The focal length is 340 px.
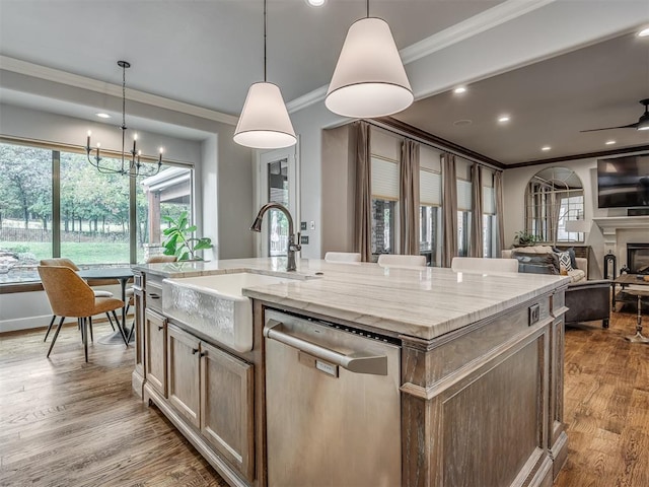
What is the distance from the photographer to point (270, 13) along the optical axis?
2.76 meters

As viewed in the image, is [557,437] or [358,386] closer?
[358,386]

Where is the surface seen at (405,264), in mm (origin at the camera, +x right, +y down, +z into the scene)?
(627, 162, 2668)

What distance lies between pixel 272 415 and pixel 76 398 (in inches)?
77.6

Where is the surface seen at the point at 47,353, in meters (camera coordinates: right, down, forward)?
(-2.66, 1.06, 3.29)

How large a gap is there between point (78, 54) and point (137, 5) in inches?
47.1

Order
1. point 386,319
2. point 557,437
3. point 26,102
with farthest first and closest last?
1. point 26,102
2. point 557,437
3. point 386,319

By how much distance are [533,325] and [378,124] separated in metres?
3.78

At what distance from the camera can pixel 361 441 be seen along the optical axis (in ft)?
3.14

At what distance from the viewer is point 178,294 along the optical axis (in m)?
1.69

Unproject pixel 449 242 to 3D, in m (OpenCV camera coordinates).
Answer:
(2.20, -0.01, 6.03)

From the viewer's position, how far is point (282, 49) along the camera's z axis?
3303 mm

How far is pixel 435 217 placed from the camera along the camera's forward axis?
617 centimetres

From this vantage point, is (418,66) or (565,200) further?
(565,200)

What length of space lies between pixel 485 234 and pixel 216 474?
7489 mm

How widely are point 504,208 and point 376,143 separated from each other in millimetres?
4989

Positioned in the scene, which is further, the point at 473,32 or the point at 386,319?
the point at 473,32

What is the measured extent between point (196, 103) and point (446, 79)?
3313 millimetres

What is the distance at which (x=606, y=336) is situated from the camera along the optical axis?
3889 mm

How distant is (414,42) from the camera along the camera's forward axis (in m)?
3.22

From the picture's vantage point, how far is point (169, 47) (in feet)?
10.7

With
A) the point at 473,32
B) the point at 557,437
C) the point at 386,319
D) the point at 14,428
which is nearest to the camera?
the point at 386,319

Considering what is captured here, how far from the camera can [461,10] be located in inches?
109
